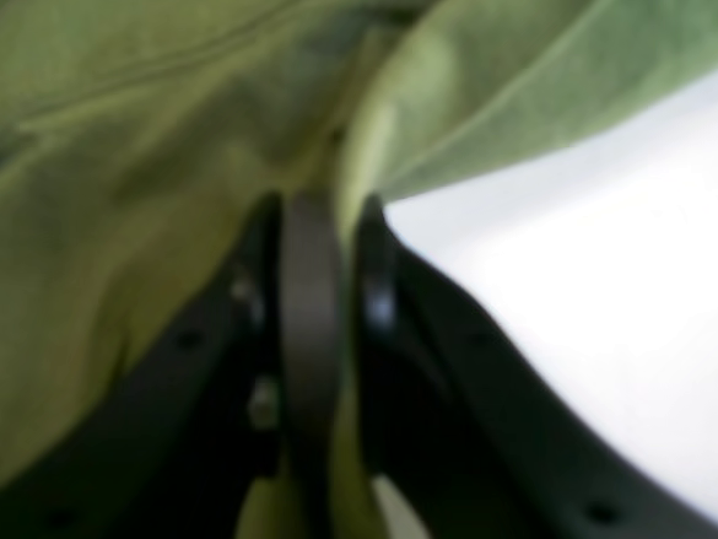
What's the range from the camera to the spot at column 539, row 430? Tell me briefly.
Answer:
I'd estimate 6.9 cm.
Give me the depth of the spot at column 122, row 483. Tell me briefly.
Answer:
Close to 6.0 cm.
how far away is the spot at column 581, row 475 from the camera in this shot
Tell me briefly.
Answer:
The depth is 6.3 cm.
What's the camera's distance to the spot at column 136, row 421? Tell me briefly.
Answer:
Its depth is about 6.9 cm.
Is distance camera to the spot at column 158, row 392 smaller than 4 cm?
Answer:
No
